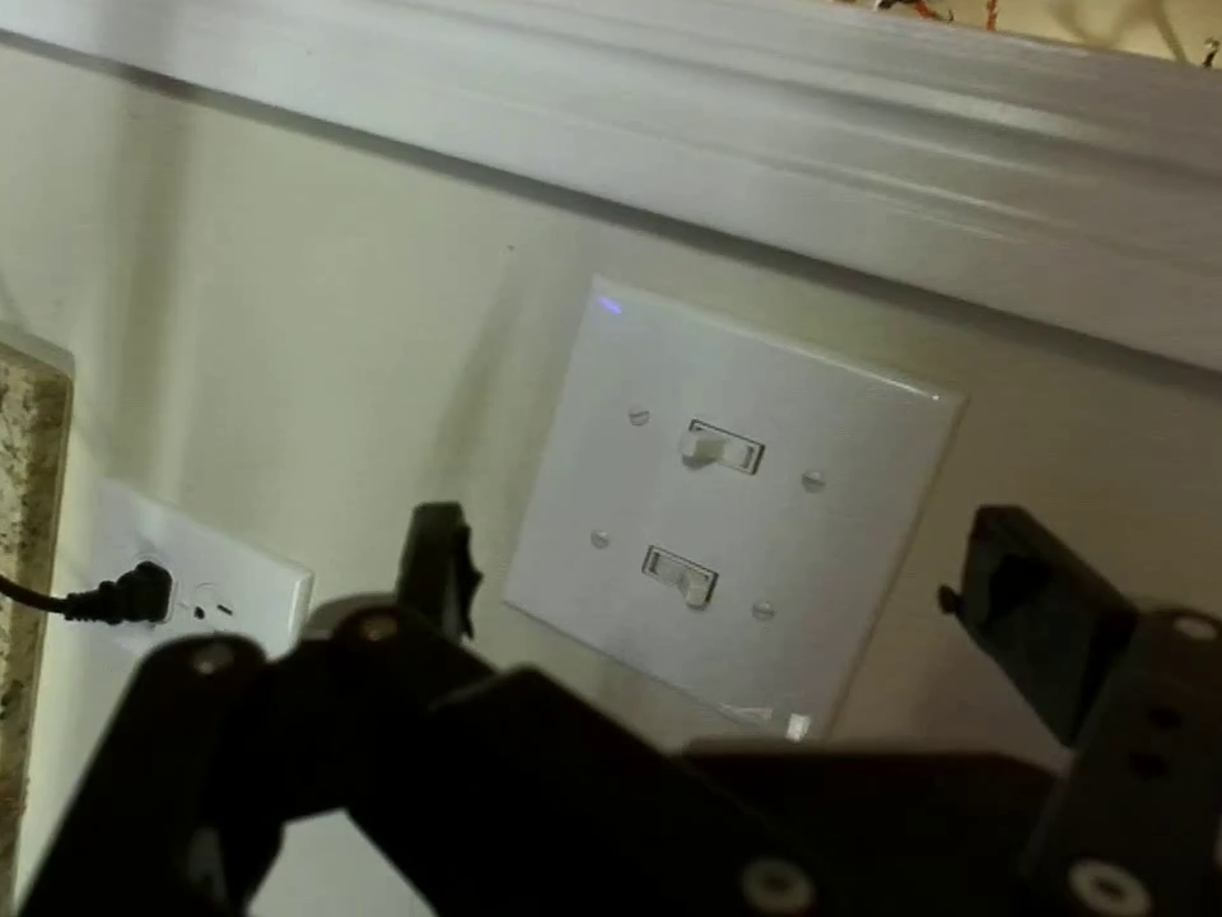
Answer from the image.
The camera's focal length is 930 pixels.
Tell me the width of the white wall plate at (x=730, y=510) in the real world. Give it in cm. Roughly 12.1 centimeters.
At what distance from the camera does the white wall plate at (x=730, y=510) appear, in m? It's 0.305 meters away.
